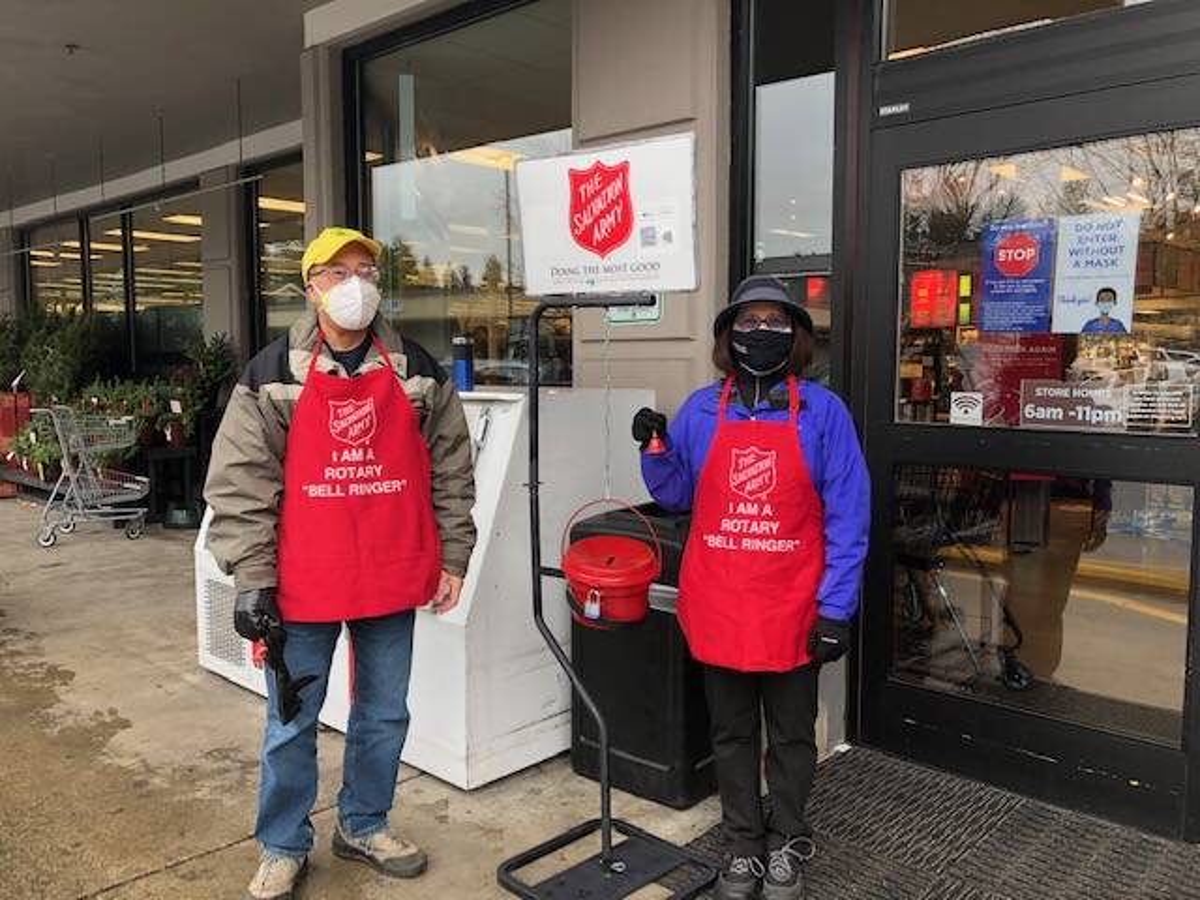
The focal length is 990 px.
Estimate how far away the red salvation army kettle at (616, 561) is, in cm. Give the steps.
Edges: (609, 498), (609, 624)
Actual size ≈ 34.4 cm
Size in the image = 624 - 498 = 126 px
Distance from the camera = focal length × actual size / size in the image = 990 × 34.4 / 126 = 270.3 cm
